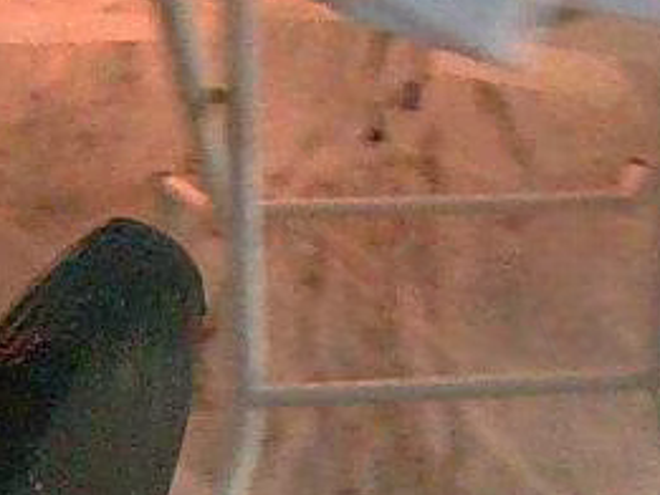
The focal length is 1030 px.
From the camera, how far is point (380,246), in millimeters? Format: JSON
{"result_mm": 1084}
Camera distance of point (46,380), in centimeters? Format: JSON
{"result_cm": 7.2}
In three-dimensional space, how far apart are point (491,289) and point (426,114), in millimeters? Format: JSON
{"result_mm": 297}
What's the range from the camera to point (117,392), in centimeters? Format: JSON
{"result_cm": 7.8}
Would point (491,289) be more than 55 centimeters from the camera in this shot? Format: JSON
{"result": true}
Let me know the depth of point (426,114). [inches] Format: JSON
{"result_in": 49.1}
